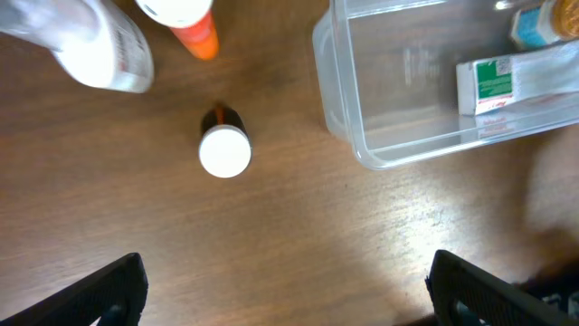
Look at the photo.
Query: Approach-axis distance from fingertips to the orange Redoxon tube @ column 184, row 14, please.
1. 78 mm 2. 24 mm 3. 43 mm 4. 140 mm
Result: 1
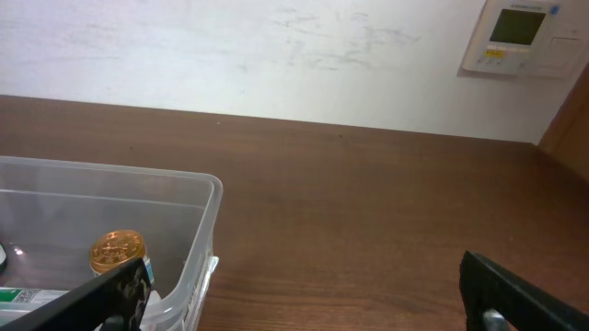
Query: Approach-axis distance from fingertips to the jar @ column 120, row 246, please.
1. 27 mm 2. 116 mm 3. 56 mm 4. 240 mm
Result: 2
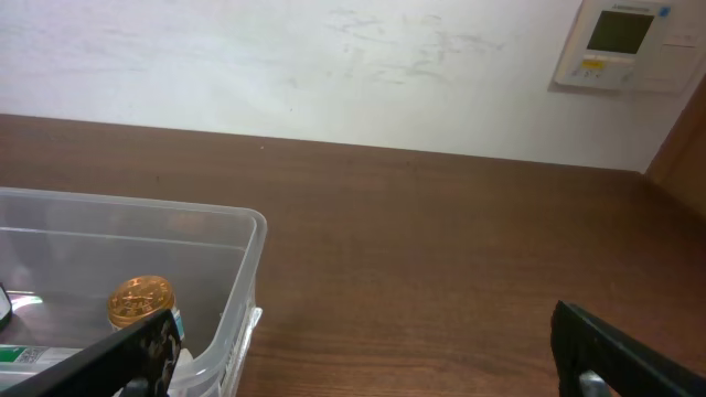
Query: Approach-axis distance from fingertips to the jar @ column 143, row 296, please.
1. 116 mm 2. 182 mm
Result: 1
